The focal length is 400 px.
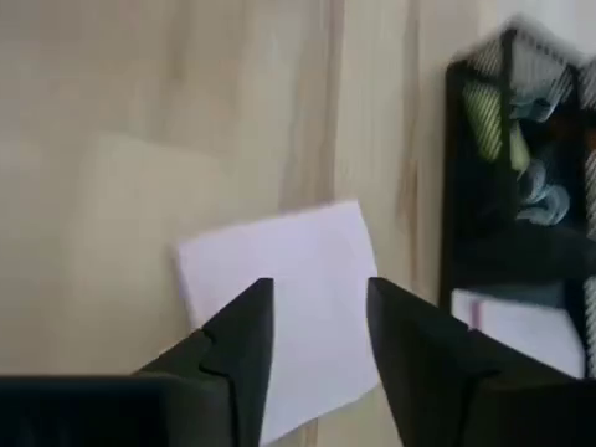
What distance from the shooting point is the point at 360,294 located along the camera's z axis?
17.6 centimetres

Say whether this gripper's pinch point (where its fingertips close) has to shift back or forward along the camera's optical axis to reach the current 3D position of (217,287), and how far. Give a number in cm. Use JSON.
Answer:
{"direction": "forward", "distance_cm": 3.5}

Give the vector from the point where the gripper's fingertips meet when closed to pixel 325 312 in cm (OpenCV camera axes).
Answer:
(0.6, 1.7, 5.6)

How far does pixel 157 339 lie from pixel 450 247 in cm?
14.5

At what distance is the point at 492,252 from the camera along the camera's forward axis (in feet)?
0.649

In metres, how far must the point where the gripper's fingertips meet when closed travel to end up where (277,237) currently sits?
0.054

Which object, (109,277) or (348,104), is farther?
(348,104)

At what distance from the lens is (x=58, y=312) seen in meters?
0.118

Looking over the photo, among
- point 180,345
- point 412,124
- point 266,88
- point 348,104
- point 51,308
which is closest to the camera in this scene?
point 180,345

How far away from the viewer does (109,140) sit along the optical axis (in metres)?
0.134

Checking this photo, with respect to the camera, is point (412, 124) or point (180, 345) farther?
point (412, 124)

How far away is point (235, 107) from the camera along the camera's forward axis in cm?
16.0

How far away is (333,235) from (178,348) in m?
0.113

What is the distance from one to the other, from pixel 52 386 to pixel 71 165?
111mm

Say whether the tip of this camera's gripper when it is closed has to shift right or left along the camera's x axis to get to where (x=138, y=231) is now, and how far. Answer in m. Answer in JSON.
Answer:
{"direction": "left", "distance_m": 0.059}

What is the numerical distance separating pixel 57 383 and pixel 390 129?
189 mm

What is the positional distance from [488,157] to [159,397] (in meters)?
0.205

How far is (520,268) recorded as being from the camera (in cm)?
20.2

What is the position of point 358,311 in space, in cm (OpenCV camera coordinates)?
(2.5, 3.7, 17.4)

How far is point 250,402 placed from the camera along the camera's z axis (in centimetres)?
7.2

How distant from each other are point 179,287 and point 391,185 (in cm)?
11.1

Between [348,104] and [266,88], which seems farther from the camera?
[348,104]

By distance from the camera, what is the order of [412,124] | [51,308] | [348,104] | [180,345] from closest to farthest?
[180,345], [51,308], [348,104], [412,124]

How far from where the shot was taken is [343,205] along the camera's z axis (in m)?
0.179

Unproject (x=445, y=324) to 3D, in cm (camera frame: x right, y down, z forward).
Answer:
(2.7, 1.9, 7.5)

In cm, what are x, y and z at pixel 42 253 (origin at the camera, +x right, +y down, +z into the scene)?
(-7.8, 0.9, 11.8)

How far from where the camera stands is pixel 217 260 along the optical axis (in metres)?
0.146
